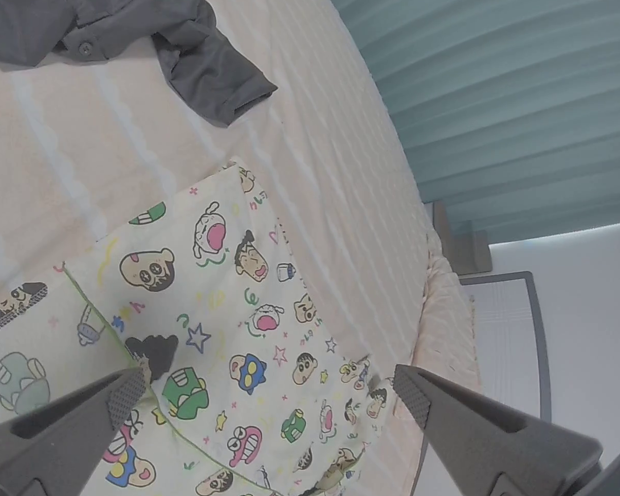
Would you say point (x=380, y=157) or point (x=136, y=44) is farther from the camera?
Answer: point (x=380, y=157)
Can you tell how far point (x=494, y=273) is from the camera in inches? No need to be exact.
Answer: approximately 51 in
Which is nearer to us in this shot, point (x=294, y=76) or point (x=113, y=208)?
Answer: point (x=113, y=208)
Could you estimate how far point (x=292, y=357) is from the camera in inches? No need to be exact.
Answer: approximately 13 in
